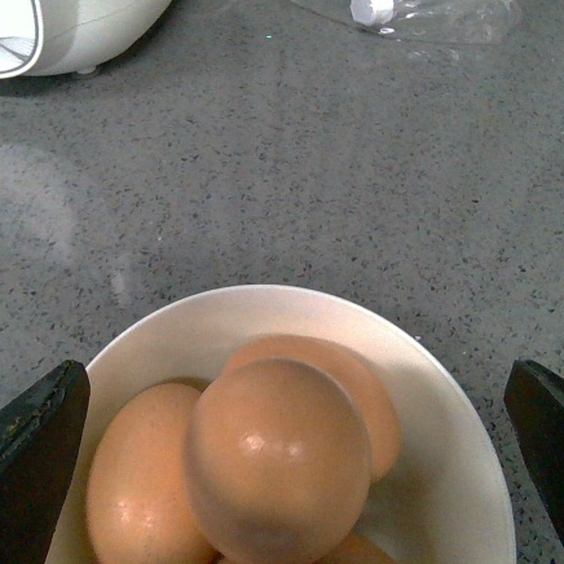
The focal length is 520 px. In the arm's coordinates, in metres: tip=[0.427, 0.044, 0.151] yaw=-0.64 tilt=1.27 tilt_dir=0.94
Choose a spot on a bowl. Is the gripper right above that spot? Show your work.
Bowl: pixel (439, 410)
Where the gripper would land: (284, 375)
Offset right in the image ≈ 0.043 m
Offset up in the image ≈ 0.014 m (measured in the arm's xy plane; from this camera angle, the point appears below the landing spot)
Image right, in the arm's axes = (cos(yaw), sin(yaw)) = (cos(-0.64), sin(-0.64)) = (0.802, -0.597)
Image up, in the arm's axes = (-sin(yaw), cos(yaw)) = (0.597, 0.802)
Move = offset right * image right + offset up * image up = 0.043 * (0.802, -0.597) + 0.014 * (0.597, 0.802) = (0.043, -0.014) m
Goal = tip + move = (0.427, 0.044) + (0.043, -0.014) = (0.470, 0.030) m
Distance to move = sqrt(0.043^2 + (-0.014)^2) = 0.045 m
Lined up (within 0.02 m)? 0.045 >= 0.02, so no
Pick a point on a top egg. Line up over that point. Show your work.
Top egg: pixel (277, 459)
Where the gripper would land: (284, 375)
Offset right in the image ≈ -0.002 m
Offset up in the image ≈ -0.015 m
Image right, in the arm's axes = (cos(yaw), sin(yaw)) = (cos(-0.64), sin(-0.64)) = (0.802, -0.597)
Image up, in the arm's axes = (-sin(yaw), cos(yaw)) = (0.597, 0.802)
Move = offset right * image right + offset up * image up = -0.002 * (0.802, -0.597) + (-0.015) * (0.597, 0.802) = (-0.011, -0.011) m
Goal = tip + move = (0.427, 0.044) + (-0.011, -0.011) = (0.416, 0.033) m
Distance to move = sqrt((-0.011)^2 + (-0.011)^2) = 0.016 m
Lined up before the move (within 0.02 m)? 0.016 < 0.02, so yes
